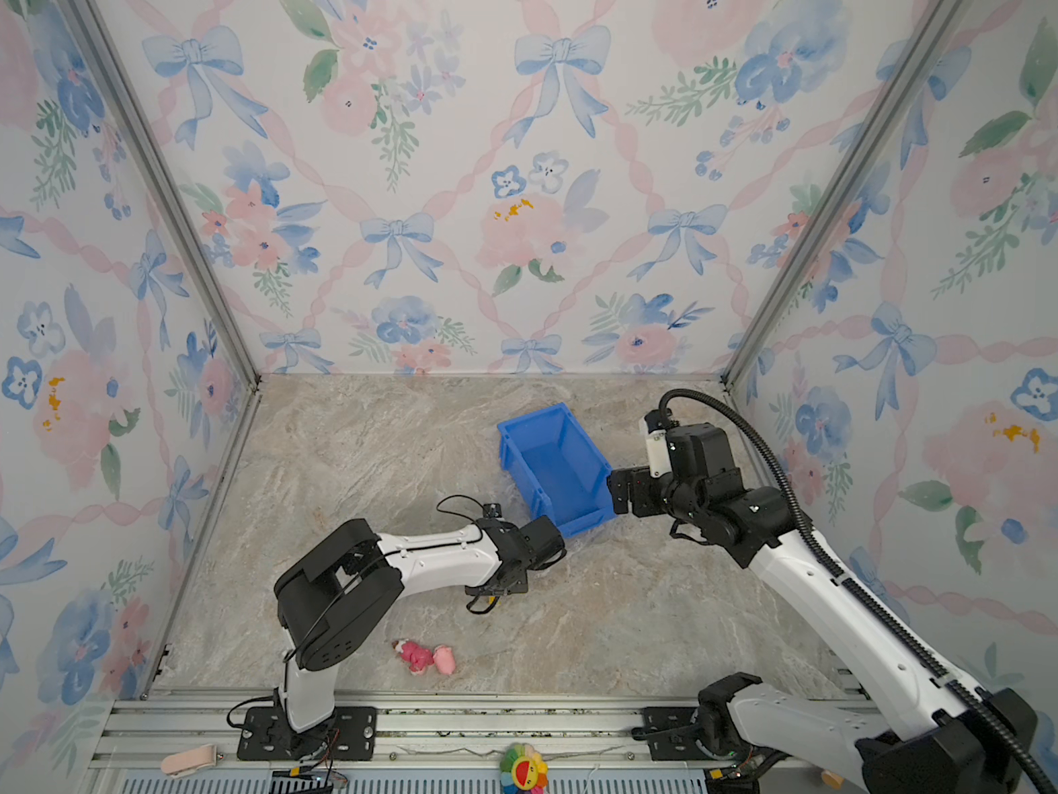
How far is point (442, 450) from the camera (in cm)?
109.1
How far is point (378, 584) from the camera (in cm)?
47.9
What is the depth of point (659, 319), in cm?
112.8
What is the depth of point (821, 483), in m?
0.956
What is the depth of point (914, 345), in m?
0.759
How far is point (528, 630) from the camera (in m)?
0.857
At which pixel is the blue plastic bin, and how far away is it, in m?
(547, 456), 1.075 m
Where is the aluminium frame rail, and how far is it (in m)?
(598, 739), 0.768 m
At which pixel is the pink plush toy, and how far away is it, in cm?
(417, 658), 79.3 cm
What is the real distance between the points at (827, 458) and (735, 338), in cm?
35.2
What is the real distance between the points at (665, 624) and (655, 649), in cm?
4.7
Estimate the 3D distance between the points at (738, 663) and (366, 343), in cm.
97.1
